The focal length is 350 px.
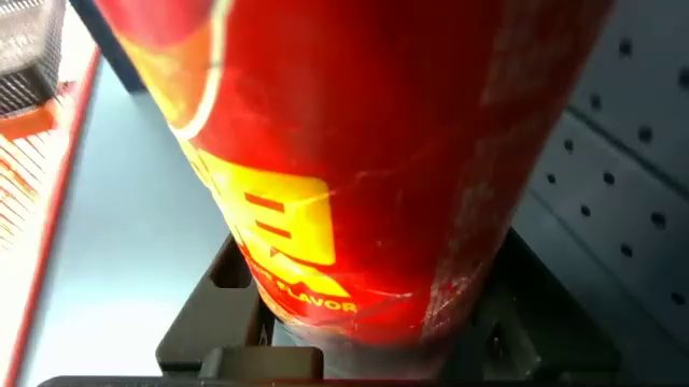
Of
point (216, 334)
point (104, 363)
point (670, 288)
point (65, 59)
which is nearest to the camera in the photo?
point (216, 334)

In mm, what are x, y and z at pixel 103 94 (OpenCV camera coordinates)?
(-227, -94, 330)

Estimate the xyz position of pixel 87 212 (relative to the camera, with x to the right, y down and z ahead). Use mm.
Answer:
(-183, 13, 251)

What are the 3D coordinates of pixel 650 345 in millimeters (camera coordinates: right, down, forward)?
(134, 67, 154)

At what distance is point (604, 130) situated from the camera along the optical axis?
0.151 meters

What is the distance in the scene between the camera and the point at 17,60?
0.546 m

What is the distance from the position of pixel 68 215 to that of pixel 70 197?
18 millimetres

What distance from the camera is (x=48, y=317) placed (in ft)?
0.658

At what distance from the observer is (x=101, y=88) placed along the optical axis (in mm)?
336

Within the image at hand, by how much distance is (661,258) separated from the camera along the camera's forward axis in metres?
0.144

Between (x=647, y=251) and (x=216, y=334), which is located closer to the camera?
(x=216, y=334)

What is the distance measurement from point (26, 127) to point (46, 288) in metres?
0.561

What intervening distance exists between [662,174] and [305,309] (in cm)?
14.5

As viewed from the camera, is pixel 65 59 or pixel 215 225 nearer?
pixel 215 225

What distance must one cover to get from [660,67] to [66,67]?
2.608ft

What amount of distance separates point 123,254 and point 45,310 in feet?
0.158

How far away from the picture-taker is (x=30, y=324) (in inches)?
7.86

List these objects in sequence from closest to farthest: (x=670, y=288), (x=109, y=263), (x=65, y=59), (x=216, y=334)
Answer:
(x=216, y=334) < (x=670, y=288) < (x=109, y=263) < (x=65, y=59)

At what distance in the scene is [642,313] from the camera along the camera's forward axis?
6.23 inches

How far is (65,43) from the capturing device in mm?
625

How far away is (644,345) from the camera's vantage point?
6.10 inches

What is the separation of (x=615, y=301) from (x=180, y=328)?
18.8 cm

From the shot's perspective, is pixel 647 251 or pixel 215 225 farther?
pixel 215 225
